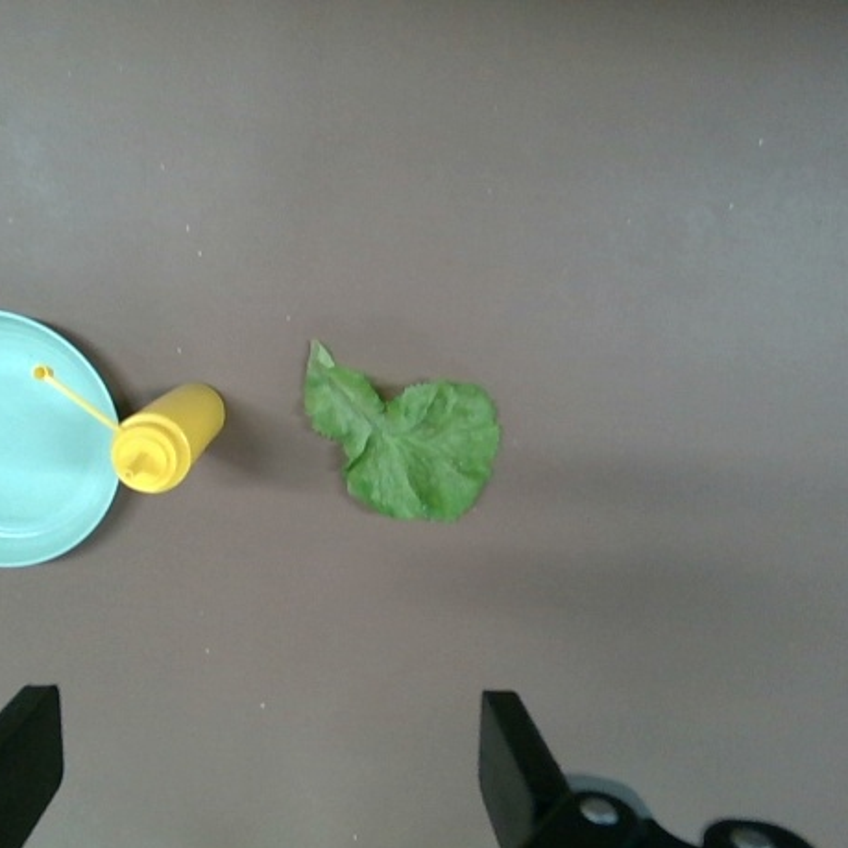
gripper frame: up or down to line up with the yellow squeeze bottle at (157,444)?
Shift up.
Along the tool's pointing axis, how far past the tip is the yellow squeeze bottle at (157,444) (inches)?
Looks like 9.7 in.
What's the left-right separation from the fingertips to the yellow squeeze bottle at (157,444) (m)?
Around 0.080 m left.
